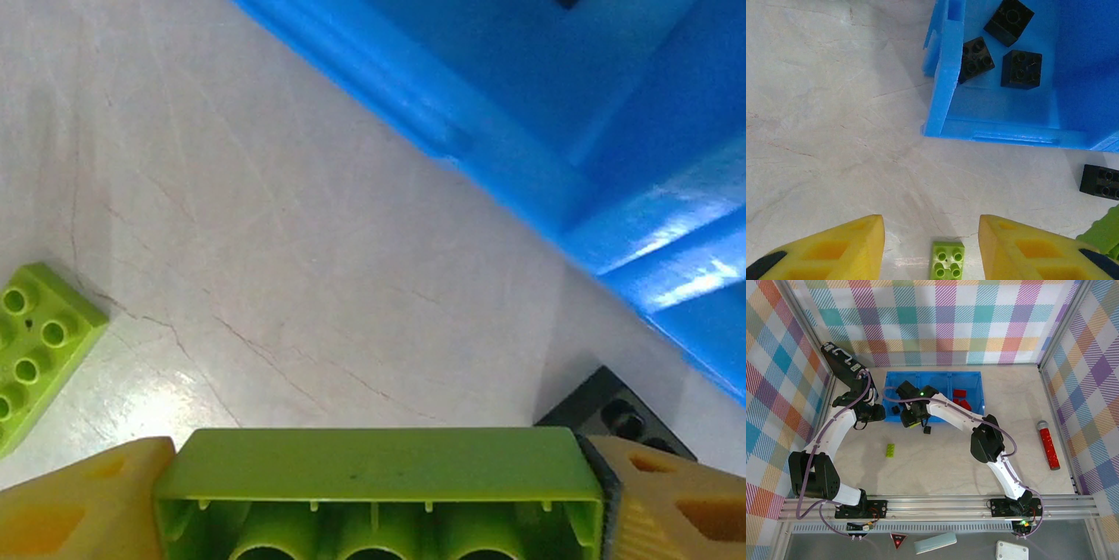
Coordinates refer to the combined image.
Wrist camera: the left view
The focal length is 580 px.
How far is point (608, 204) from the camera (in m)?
0.11
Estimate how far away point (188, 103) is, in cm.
18.2
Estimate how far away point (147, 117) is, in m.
0.18
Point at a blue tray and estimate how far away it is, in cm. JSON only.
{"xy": [348, 46], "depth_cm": 12.3}
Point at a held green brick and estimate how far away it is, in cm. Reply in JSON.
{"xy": [377, 468], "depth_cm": 8.2}
